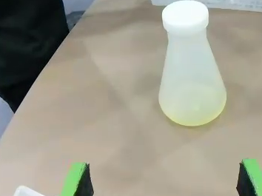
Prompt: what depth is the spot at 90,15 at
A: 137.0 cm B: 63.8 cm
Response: B

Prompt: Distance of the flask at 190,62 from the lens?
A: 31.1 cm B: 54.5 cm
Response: A

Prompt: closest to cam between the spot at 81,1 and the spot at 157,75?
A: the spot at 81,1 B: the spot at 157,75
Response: B

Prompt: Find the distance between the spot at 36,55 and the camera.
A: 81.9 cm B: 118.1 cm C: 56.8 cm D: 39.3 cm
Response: C

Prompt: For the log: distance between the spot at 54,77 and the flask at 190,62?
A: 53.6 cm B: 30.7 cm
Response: B

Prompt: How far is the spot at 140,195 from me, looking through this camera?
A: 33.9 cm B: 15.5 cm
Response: A

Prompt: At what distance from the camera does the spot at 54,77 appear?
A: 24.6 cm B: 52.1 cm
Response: B

